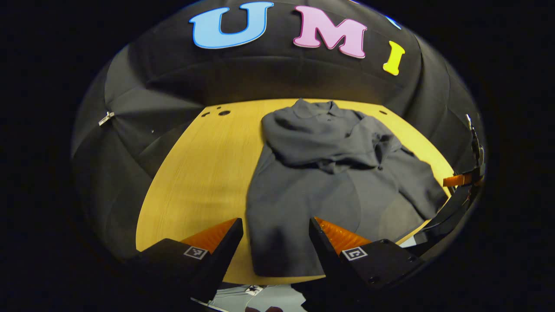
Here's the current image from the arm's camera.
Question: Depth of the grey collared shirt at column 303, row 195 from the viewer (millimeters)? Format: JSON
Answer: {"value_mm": 232}

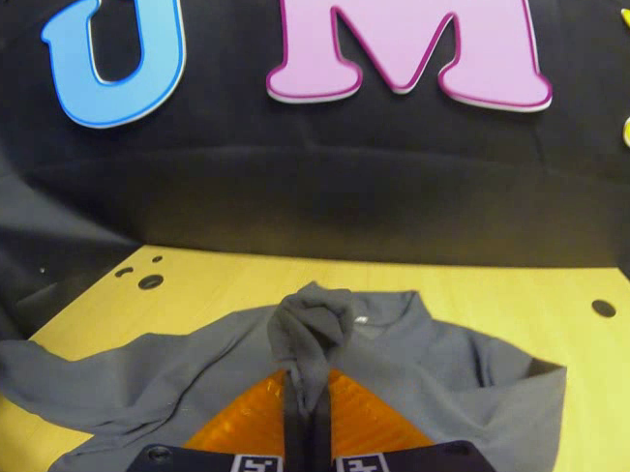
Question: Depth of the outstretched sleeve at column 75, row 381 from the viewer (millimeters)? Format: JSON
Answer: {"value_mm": 266}

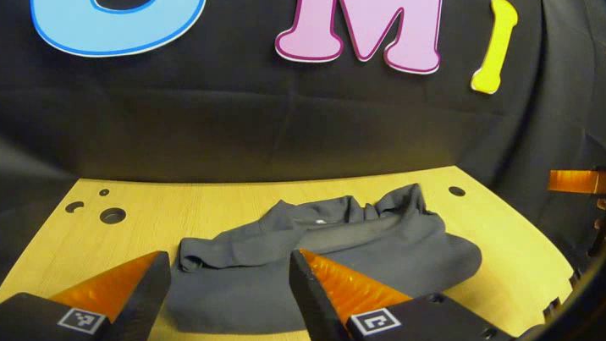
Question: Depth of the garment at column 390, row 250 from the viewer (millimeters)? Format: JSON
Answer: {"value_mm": 473}

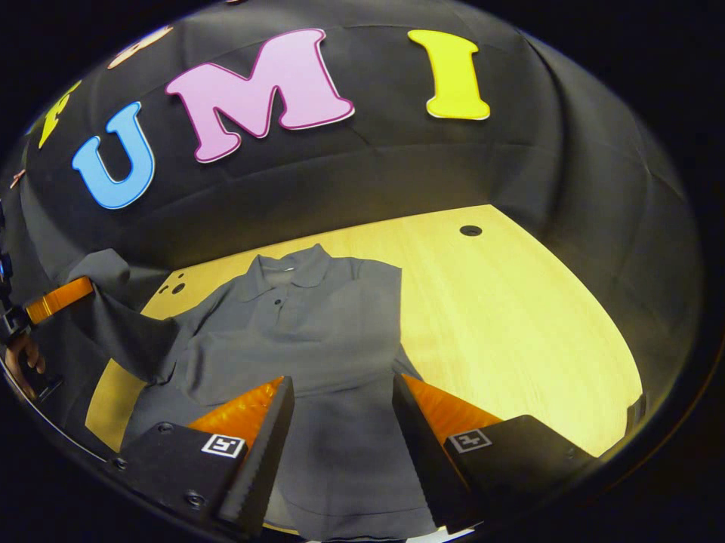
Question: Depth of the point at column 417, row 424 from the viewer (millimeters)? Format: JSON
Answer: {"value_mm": 88}

